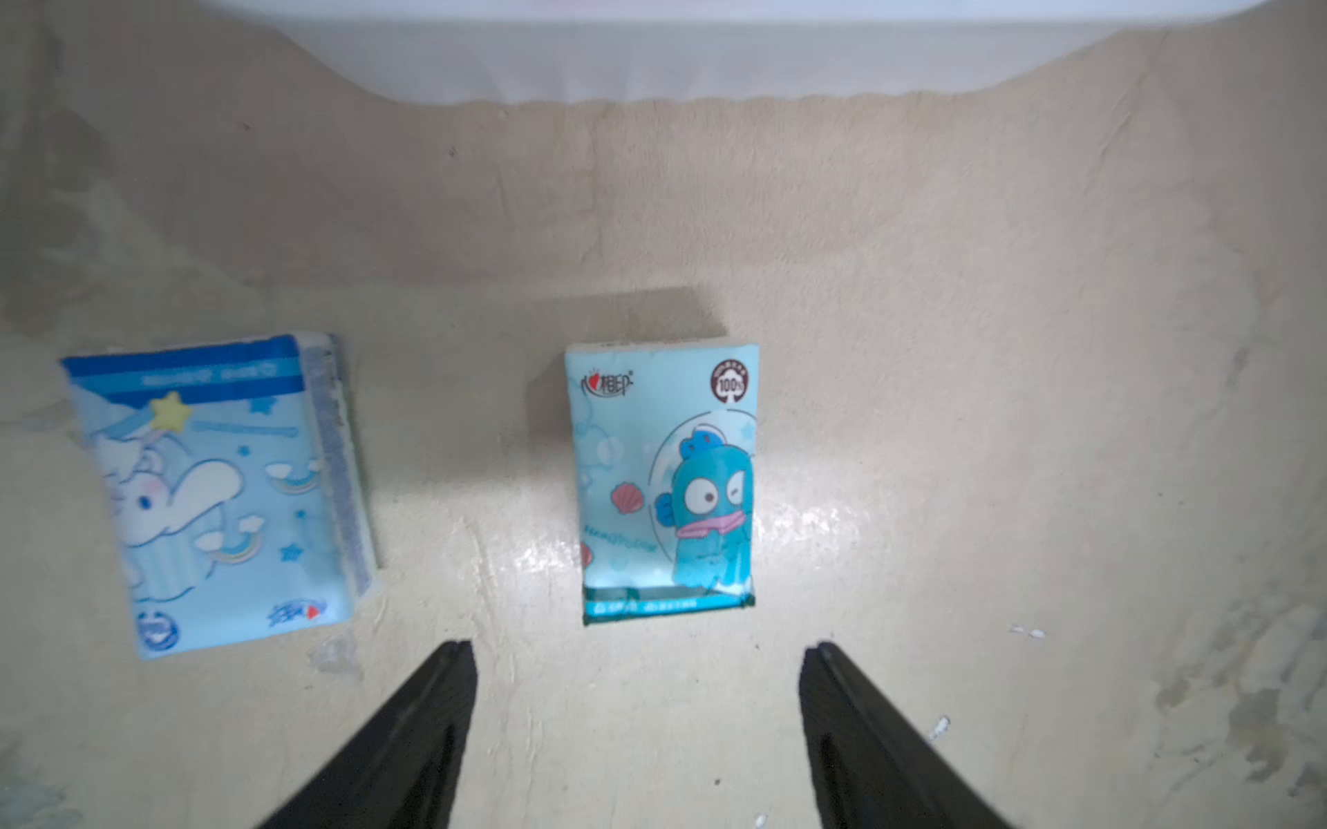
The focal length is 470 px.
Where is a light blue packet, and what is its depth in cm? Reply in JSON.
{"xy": [661, 398], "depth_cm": 11.8}
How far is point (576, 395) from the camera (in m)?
0.118
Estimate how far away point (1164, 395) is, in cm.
16.5
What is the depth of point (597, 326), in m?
0.139
